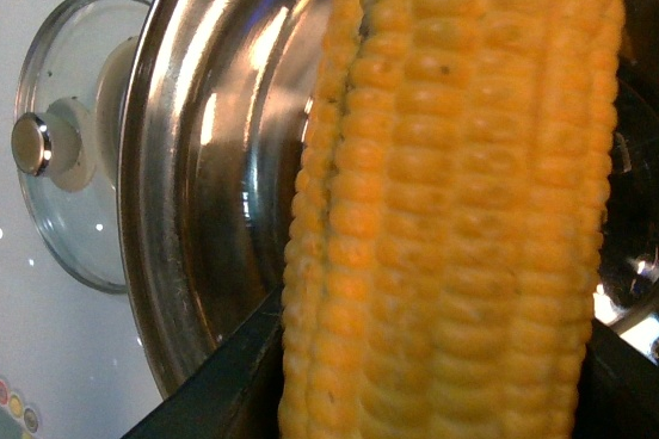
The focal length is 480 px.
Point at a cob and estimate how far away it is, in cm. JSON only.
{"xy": [459, 192], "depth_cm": 6.2}
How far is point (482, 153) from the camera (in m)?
0.062
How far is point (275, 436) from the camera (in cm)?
7.6
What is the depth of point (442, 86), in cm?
6.2
